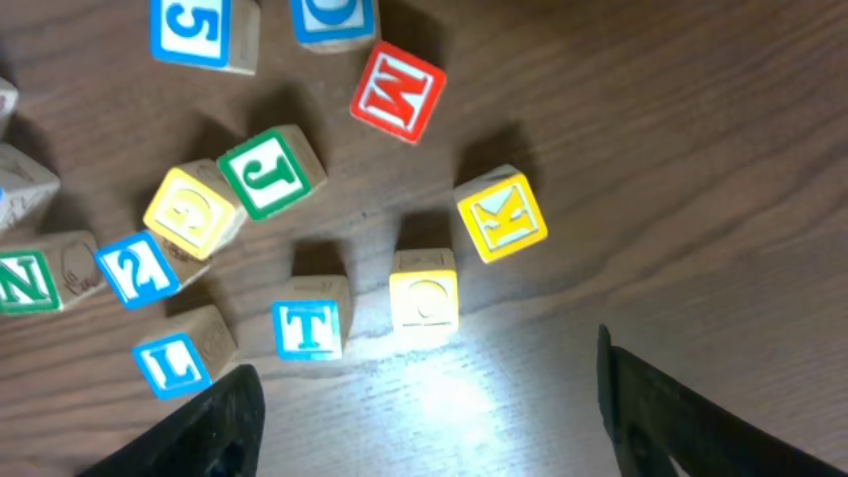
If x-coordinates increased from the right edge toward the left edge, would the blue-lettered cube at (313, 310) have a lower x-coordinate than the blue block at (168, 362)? yes
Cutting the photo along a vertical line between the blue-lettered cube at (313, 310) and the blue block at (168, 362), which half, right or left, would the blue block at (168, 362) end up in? left
